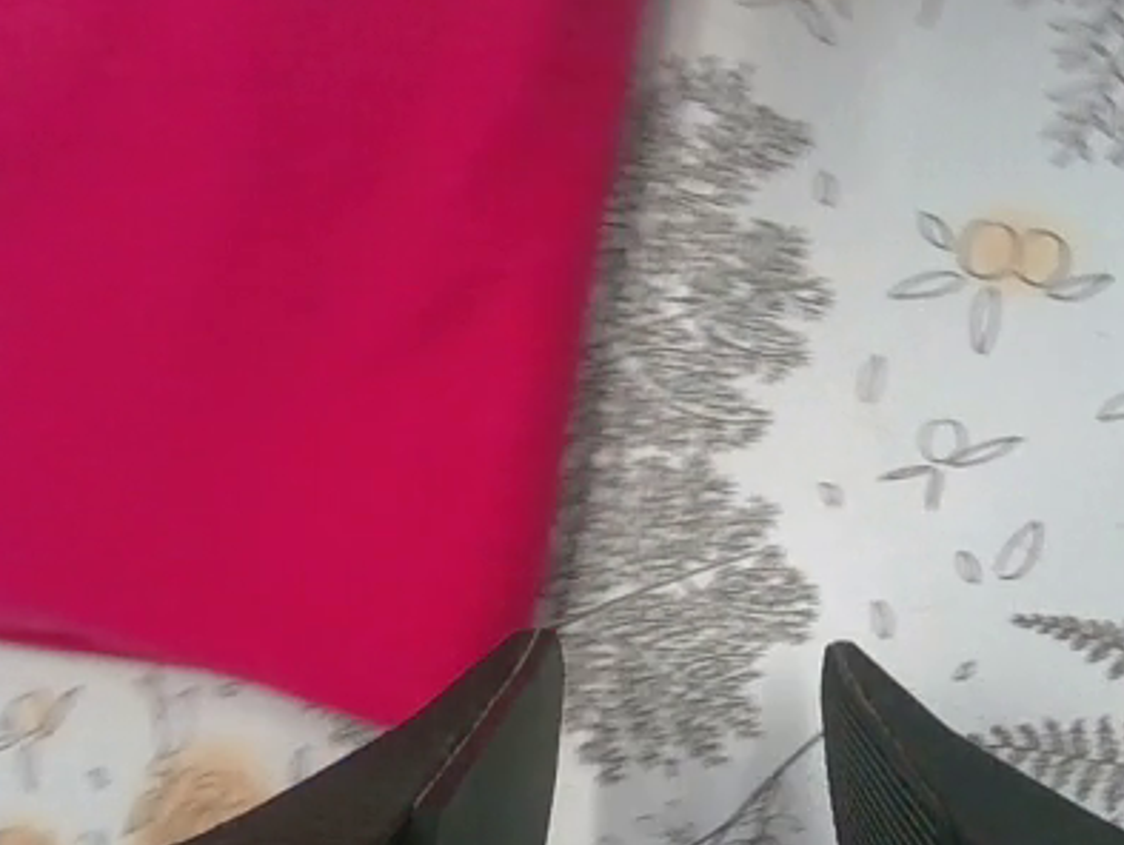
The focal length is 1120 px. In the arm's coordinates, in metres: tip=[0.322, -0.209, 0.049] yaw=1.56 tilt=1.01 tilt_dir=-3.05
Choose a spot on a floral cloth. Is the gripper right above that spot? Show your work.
Floral cloth: pixel (1111, 315)
Going straight down, the gripper lands at: (717, 661)
Offset right in the picture ≈ 0.062 m
Offset up in the picture ≈ 0.053 m
Picture right, in the arm's axes = (cos(yaw), sin(yaw)) = (cos(1.56), sin(1.56)) = (0.011, 1.000)
Picture up, in the arm's axes = (-sin(yaw), cos(yaw)) = (-1.000, 0.011)
Move = offset right × picture right + offset up × picture up = 0.062 × (0.011, 1.000) + 0.053 × (-1.000, 0.011) = (-0.052, 0.063) m
New position = tip + move = (0.322, -0.209) + (-0.052, 0.063) = (0.270, -0.146) m
Length of the move = √((-0.052)² + 0.063²) = 0.082 m
Lined up (within 0.02 m)? 0.082 ≥ 0.02, so no
